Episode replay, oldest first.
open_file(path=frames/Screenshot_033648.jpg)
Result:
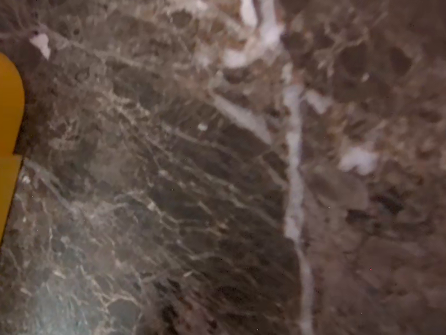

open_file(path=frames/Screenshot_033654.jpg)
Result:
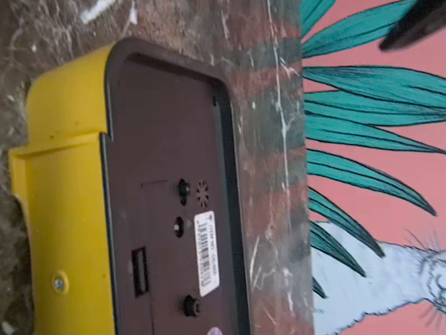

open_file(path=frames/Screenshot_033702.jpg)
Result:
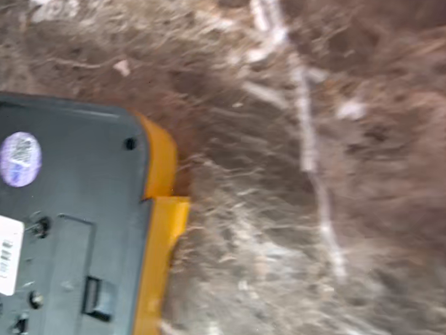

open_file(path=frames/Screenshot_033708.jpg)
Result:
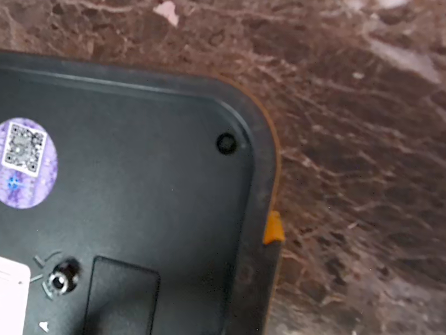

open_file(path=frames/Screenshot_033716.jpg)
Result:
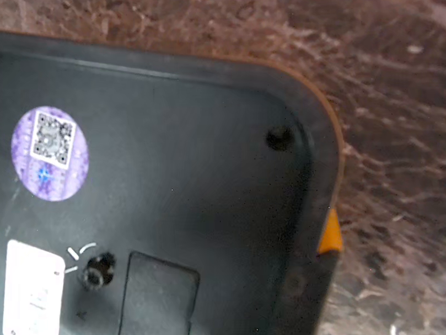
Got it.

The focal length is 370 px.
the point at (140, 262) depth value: 9.2 cm
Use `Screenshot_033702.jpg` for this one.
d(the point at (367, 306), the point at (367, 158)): 5.3 cm
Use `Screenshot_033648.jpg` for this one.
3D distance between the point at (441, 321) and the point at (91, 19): 12.5 cm
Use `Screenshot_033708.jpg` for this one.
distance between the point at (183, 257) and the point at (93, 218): 2.4 cm
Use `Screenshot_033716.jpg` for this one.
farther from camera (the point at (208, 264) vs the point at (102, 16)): The point at (102, 16)
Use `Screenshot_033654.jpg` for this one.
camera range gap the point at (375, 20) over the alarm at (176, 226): 37.9 cm
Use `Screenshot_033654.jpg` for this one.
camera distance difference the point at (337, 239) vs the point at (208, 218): 34.5 cm
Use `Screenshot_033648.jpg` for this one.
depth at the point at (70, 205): 11.2 cm
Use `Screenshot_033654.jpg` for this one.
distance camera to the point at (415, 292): 48.5 cm
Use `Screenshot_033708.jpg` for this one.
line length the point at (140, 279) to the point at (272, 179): 3.9 cm
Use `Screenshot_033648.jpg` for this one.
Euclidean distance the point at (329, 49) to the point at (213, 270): 6.7 cm
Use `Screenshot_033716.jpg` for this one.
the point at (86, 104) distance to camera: 8.4 cm
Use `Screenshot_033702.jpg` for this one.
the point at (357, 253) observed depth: 16.7 cm
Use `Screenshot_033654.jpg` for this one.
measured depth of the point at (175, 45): 22.9 cm
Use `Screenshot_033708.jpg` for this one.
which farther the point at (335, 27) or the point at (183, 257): The point at (335, 27)
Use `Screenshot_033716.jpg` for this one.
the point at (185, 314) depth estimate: 9.4 cm
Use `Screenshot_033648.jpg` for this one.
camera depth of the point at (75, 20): 11.4 cm
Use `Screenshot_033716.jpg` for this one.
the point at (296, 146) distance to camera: 8.4 cm
